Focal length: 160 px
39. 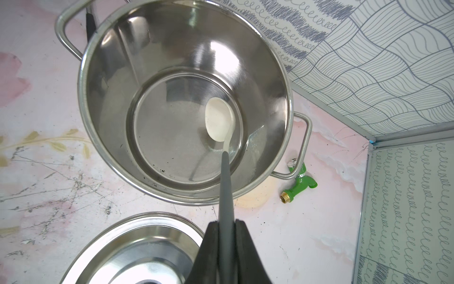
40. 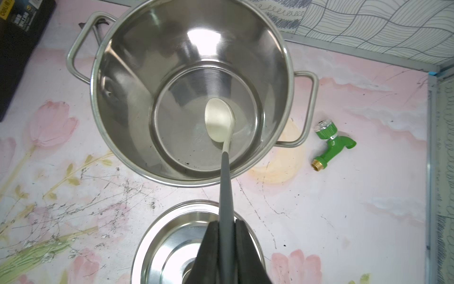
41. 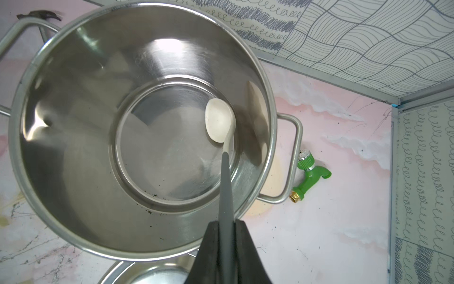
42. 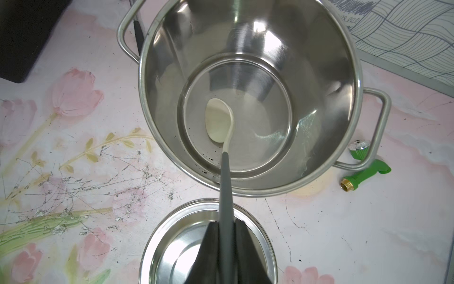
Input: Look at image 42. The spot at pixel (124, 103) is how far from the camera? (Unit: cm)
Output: roughly 35.2cm
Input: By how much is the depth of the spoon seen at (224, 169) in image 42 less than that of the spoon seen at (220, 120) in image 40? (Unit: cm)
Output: 15.1cm
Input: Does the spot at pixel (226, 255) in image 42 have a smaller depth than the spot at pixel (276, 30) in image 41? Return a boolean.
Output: true
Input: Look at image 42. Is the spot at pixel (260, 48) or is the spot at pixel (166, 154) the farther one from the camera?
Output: the spot at pixel (260, 48)
